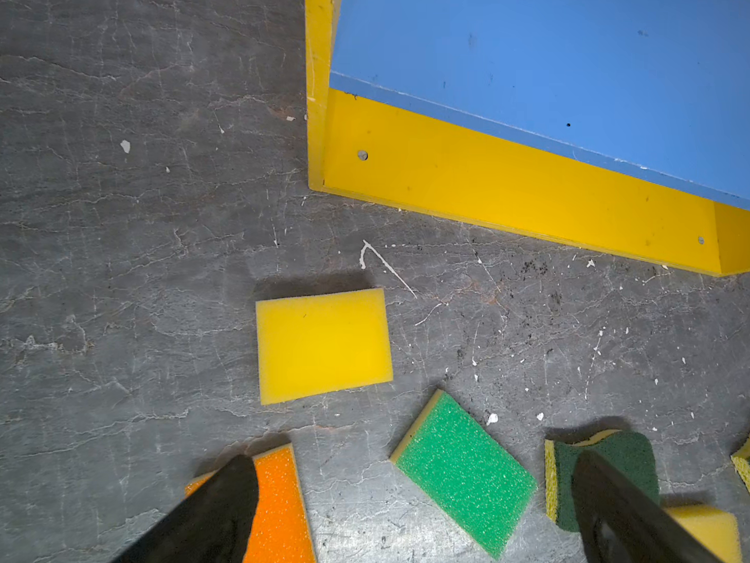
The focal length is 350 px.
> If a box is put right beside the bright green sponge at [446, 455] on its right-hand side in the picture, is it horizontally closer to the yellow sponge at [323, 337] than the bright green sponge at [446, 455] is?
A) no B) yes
A)
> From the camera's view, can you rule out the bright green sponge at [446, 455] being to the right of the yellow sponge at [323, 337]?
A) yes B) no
B)
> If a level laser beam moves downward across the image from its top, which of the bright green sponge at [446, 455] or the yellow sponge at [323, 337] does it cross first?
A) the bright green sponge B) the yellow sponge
B)
